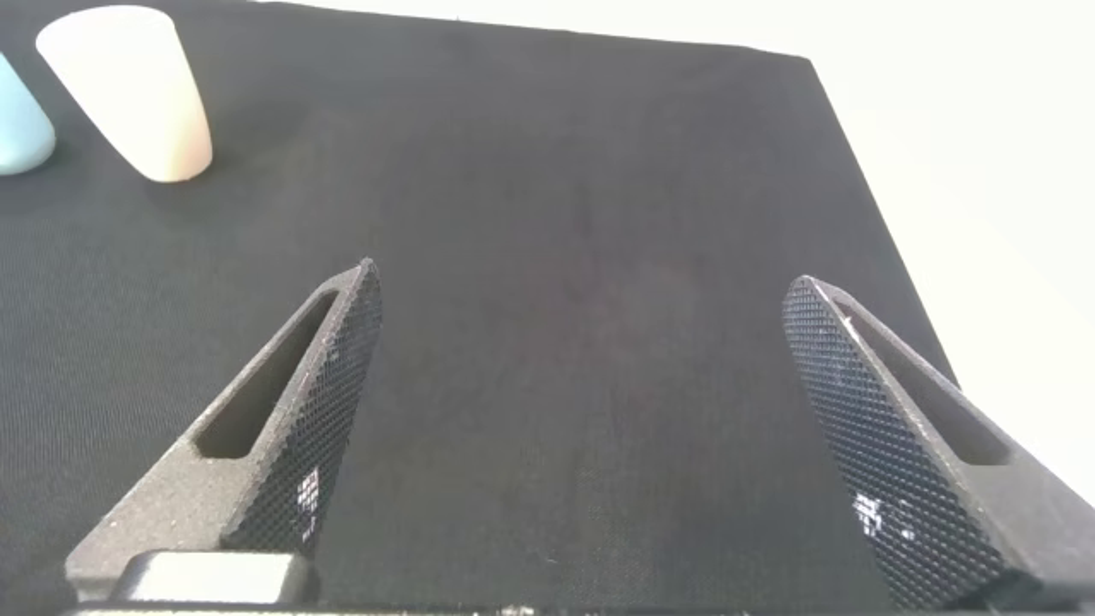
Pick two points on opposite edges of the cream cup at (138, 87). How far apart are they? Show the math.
Actual size ≈ 8.1 cm
Opposite edges: (93, 122), (183, 54)
Apparent size = √((183 - 93)² + (122 - 54)²) = 113 px
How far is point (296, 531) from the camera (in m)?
0.10
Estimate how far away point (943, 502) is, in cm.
9.3
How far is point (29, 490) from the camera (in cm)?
29.0
